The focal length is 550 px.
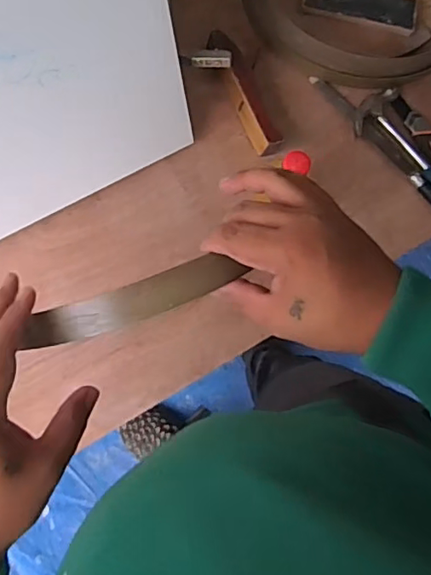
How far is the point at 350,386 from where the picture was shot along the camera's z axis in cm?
57.1

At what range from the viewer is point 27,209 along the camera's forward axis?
2.373 feet

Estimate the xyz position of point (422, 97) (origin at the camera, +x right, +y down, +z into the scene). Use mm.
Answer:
(319, -295, 832)

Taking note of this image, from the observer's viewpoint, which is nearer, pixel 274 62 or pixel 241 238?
pixel 241 238

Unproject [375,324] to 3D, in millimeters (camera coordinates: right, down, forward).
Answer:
(93, 18, 344)

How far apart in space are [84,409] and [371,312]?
204 mm

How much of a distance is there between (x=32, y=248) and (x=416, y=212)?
53.8 centimetres

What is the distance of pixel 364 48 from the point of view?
81.3 cm

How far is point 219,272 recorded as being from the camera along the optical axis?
1.276ft

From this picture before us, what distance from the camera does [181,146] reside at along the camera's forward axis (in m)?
0.753

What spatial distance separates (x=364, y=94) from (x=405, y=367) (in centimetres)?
60.0

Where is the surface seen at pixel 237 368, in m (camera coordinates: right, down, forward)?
(0.046, 0.172, 1.350)

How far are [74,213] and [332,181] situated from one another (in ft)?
1.242

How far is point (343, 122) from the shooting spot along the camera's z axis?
80.6 centimetres

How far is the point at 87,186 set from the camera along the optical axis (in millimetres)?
737

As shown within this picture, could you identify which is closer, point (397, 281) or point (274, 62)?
point (397, 281)

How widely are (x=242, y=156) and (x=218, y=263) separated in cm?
43.9

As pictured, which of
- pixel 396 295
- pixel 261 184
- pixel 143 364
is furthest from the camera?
pixel 143 364

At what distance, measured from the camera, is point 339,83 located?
0.814 meters

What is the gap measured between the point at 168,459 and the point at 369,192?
558 millimetres

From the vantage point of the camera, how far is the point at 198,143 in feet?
2.564

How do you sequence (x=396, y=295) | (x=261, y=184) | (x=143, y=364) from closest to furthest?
(x=396, y=295)
(x=261, y=184)
(x=143, y=364)
